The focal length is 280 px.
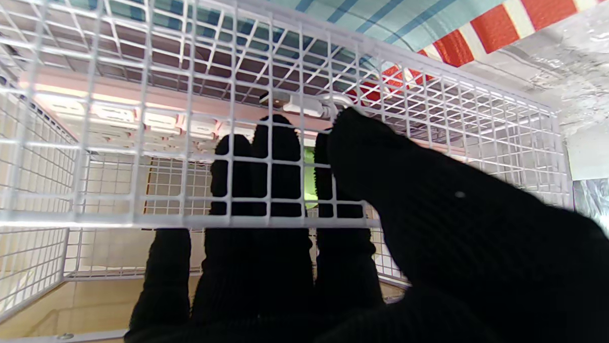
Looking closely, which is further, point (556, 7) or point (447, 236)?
point (556, 7)

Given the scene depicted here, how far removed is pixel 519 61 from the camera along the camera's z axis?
0.533 ft

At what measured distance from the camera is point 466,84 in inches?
6.56

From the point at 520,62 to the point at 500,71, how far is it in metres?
0.01

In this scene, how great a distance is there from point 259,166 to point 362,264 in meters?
0.05

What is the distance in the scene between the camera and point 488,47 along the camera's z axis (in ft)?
0.46

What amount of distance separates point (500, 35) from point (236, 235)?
0.15m

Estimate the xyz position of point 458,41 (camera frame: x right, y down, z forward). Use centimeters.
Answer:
(7.9, -6.6, 14.3)

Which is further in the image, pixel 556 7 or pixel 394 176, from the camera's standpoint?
pixel 556 7

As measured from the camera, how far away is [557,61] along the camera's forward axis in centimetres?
16.2

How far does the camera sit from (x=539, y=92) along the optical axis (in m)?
0.19

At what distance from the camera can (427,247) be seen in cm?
5.5

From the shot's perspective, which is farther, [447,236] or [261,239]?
[261,239]

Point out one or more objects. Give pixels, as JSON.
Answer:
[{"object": "wire drawer", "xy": [136, 154]}]

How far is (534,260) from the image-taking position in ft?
0.15

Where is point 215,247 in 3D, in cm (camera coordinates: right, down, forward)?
(-3.1, 2.6, 9.5)

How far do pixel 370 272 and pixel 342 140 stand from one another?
5.3 centimetres

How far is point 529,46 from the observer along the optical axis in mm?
149
